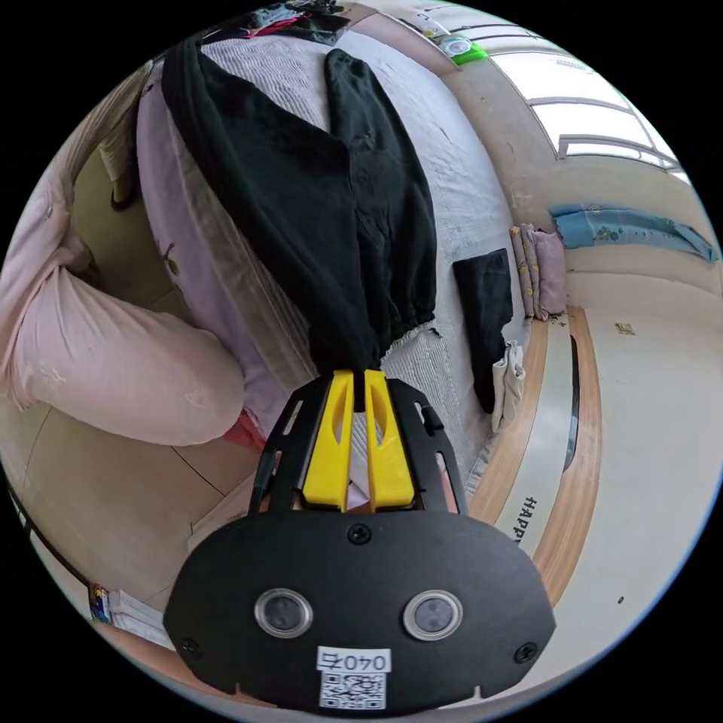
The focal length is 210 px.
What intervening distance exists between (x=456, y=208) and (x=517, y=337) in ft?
3.302

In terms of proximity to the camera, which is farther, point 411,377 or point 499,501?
point 499,501

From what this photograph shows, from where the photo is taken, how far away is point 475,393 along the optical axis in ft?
2.506

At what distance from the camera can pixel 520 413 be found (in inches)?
34.45

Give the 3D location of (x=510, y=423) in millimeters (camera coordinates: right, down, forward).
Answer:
(591, 215, 718)

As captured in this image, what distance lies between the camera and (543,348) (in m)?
1.151

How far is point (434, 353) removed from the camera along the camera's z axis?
530 mm

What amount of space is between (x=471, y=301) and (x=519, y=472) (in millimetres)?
709

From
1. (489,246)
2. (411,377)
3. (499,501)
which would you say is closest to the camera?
(411,377)

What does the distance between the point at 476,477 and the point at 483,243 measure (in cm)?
103.0

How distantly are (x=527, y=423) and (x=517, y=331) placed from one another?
28.99 inches

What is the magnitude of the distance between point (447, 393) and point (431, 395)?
0.102 m

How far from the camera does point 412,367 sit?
1.538 ft

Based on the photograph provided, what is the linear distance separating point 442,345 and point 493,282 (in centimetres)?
35.0

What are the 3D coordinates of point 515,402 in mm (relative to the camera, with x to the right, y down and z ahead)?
(574, 123, 678)

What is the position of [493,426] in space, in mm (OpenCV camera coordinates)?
(535, 233, 763)

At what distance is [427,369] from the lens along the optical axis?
1.676ft

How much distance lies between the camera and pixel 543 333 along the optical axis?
4.146ft

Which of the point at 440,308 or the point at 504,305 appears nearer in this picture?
the point at 440,308

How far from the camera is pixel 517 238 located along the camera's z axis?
3.925ft

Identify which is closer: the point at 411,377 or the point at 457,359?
the point at 411,377

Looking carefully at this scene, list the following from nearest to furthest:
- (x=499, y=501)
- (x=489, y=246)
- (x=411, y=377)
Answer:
(x=411, y=377) < (x=499, y=501) < (x=489, y=246)

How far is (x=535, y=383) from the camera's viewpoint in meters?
0.971
